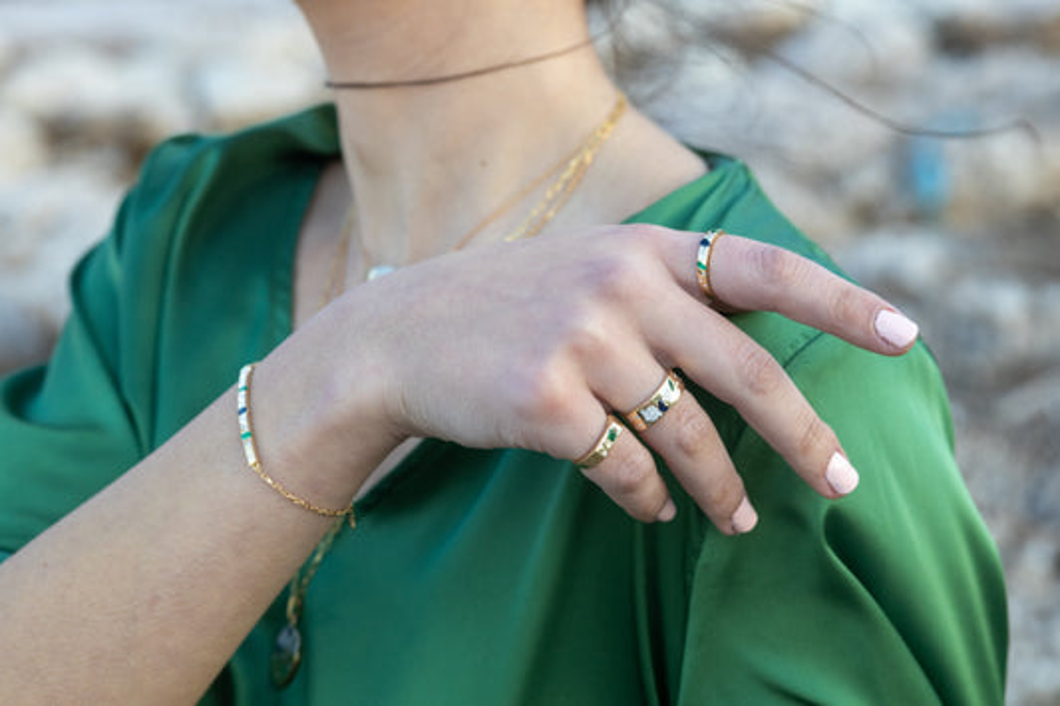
[request] Which is the longer object end to end, the beaded bracelet seen at x=255, y=452 or the dark pendant seen at x=287, y=655?
[reply] the beaded bracelet
[request] Compute the norm of the vector from the dark pendant seen at x=287, y=655 to the beaded bracelet seen at x=255, y=452.
[reply] around 4 inches
[request] Measured side to side, is the dark pendant seen at x=287, y=655 larger than 0.95 inches? Answer yes or no.
[reply] no
